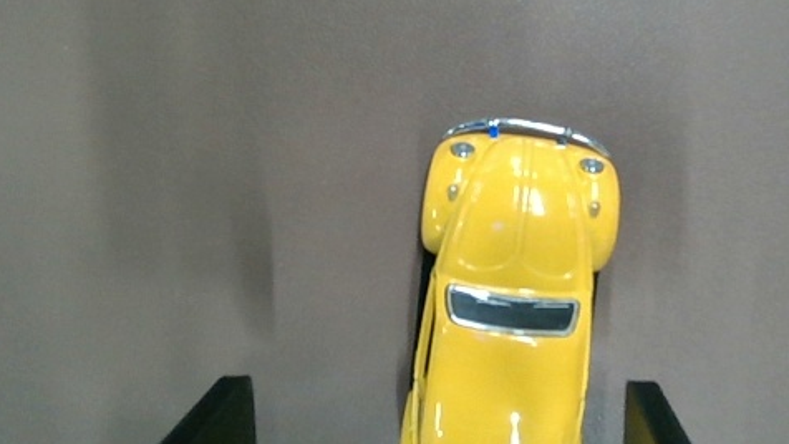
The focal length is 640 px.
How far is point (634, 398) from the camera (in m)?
0.14
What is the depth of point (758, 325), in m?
0.17
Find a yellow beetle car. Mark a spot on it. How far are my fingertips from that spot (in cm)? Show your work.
Where the fingertips would meet: at (445, 395), depth ~ 16.4 cm
Yellow beetle car: at (522, 193), depth ~ 14.2 cm
Forward = object depth - fingertip depth = 14.2 - 16.4 = -2.2 cm
Right of the fingertips ~ 1.8 cm
Down from the fingertips ~ -5.3 cm
Straight-line distance = sqrt(forward**2 + right**2 + down**2) = sqrt((-2.2)**2 + 1.8**2 + (-5.3)**2) = 6.0 cm
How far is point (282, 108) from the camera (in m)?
0.16
